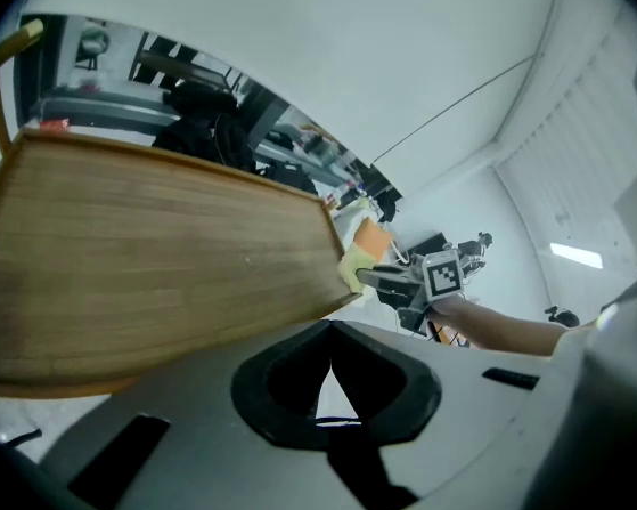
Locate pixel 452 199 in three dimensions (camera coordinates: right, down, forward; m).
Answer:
(2.197, -0.880, 2.273)

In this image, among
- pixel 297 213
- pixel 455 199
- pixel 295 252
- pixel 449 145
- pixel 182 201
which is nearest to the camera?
pixel 182 201

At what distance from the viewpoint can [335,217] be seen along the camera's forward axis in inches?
50.09

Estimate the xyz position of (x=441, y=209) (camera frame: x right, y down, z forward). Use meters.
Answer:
(2.046, -0.730, 2.417)

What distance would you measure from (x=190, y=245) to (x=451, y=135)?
6.384 ft

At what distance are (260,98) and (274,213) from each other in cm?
60.8

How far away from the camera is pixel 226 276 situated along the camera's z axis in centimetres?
22.2

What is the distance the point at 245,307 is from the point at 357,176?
2.293 metres

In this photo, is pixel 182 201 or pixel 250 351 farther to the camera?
pixel 182 201

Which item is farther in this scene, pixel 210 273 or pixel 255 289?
pixel 255 289

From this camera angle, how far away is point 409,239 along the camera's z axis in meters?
2.911

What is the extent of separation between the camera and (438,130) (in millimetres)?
971

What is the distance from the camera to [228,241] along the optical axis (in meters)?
0.242

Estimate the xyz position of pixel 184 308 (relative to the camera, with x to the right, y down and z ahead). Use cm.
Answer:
(-15.5, 6.4, 16.9)

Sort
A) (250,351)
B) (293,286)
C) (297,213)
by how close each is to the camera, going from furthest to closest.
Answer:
(297,213) → (293,286) → (250,351)

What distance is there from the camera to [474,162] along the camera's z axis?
1.755m

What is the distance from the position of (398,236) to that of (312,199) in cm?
291.2

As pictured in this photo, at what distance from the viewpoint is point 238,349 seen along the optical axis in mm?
71

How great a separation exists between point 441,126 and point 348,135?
87.5cm

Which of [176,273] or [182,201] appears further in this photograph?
[182,201]

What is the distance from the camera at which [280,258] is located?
30.6 cm

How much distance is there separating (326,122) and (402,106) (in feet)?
1.508

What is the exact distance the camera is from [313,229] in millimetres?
408
